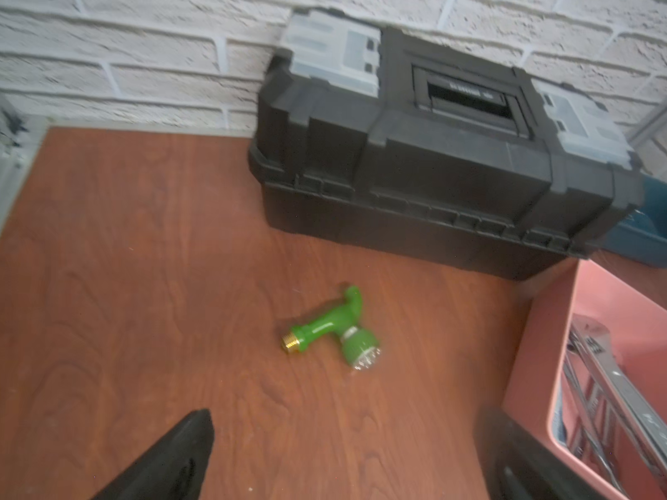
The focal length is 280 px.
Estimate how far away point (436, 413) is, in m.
0.308
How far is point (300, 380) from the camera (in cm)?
29.7
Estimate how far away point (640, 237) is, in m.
0.450
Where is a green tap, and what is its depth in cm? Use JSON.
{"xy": [339, 320], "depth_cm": 31.1}
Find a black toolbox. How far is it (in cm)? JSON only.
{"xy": [409, 155], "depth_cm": 26.8}
